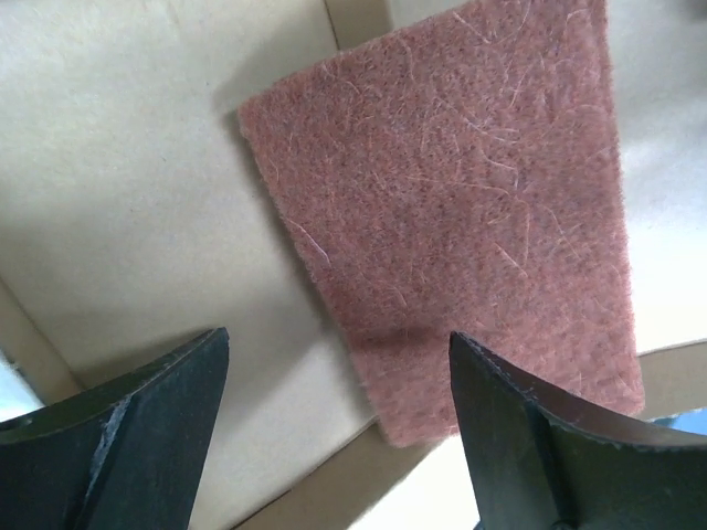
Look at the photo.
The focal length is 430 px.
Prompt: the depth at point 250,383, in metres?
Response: 0.168

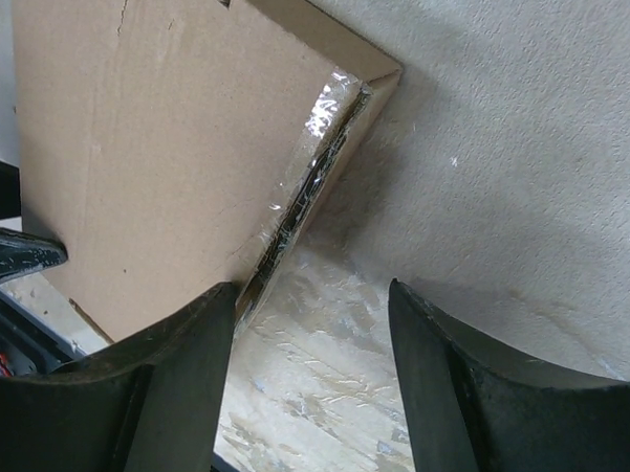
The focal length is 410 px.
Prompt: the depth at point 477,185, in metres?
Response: 0.124

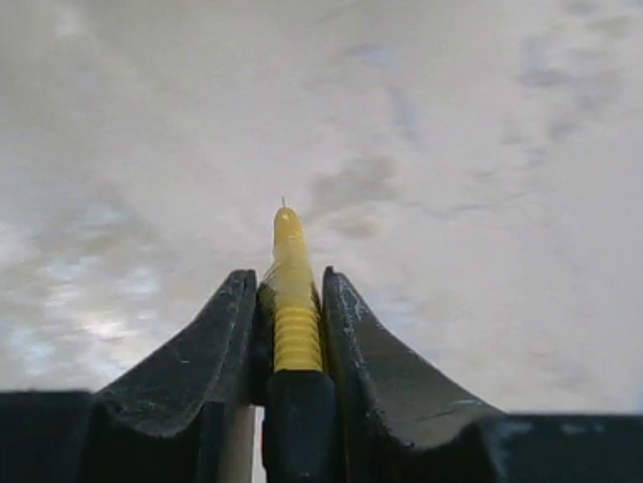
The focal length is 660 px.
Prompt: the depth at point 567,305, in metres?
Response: 0.450

